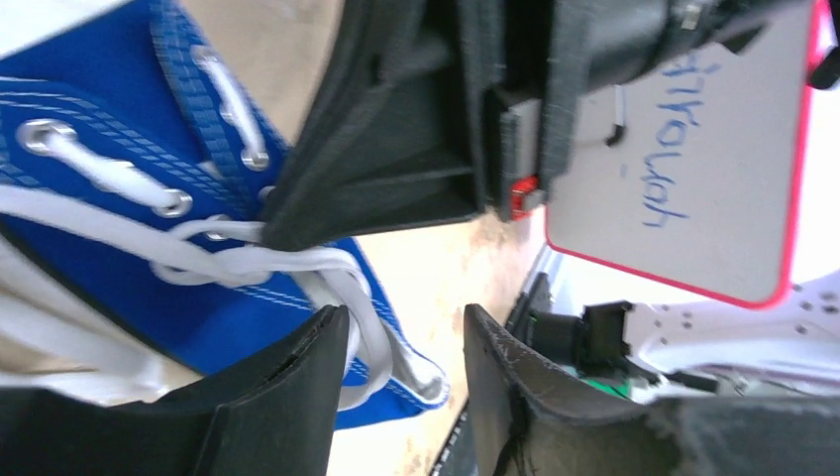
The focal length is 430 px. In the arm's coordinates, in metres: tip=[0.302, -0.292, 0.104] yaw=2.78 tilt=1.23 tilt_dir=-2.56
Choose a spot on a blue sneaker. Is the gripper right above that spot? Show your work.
Blue sneaker: at (144, 149)
Going straight down, the gripper lands at: (297, 304)
Offset right in the picture ≈ -0.062 m
Offset up in the picture ≈ 0.050 m
Picture right, in the arm's axes = (cos(yaw), sin(yaw)) = (cos(2.78), sin(2.78)) = (-0.935, 0.354)
Picture up, in the arm's axes = (-sin(yaw), cos(yaw)) = (-0.354, -0.935)
Move = offset right × picture right + offset up × picture up = -0.062 × (-0.935, 0.354) + 0.050 × (-0.354, -0.935) = (0.040, -0.069) m
Target = tip + move = (0.302, -0.292) + (0.040, -0.069) = (0.342, -0.361) m
Distance to move = √(0.040² + (-0.069)²) = 0.080 m
Lined up (within 0.02 m)? 0.080 ≥ 0.02, so no
